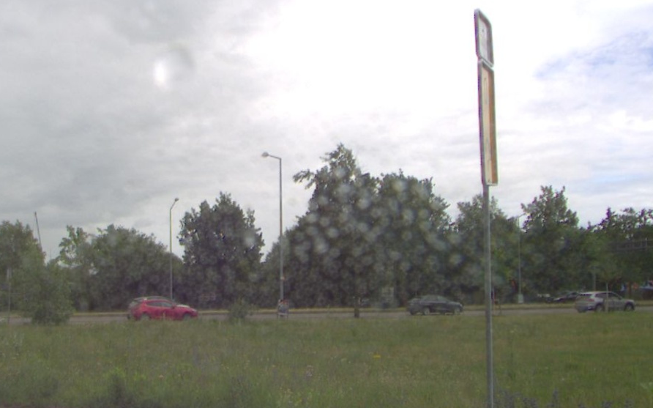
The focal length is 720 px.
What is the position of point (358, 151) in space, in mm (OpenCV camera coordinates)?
(1853, -3197, 48048)

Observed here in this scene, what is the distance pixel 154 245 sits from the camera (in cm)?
6542

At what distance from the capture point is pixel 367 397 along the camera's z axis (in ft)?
28.6

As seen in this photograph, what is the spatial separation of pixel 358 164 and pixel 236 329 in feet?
69.3

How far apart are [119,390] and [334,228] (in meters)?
35.1

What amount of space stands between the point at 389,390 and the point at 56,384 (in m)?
4.35

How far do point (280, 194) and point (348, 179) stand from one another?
516 cm

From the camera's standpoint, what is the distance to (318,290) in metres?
73.4

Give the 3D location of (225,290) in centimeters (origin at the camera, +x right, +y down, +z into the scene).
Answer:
(-979, 796, 6894)

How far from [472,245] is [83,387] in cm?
7374

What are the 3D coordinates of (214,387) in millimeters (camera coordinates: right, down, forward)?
(-1430, 2276, 9072)

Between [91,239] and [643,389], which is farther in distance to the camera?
[91,239]

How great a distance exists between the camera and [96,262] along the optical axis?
64.6 metres

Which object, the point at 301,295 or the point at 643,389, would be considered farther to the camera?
the point at 301,295

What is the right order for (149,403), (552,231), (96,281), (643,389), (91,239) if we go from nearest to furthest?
1. (149,403)
2. (643,389)
3. (91,239)
4. (96,281)
5. (552,231)

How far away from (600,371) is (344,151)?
33683mm

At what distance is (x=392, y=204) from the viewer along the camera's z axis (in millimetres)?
48334

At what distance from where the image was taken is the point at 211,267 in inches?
2676

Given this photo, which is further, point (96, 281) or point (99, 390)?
point (96, 281)

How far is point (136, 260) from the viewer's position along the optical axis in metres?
64.4

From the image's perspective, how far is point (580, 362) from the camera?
669 inches

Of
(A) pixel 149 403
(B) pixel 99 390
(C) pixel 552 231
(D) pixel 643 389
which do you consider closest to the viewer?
(A) pixel 149 403

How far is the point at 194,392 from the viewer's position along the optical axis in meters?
8.20
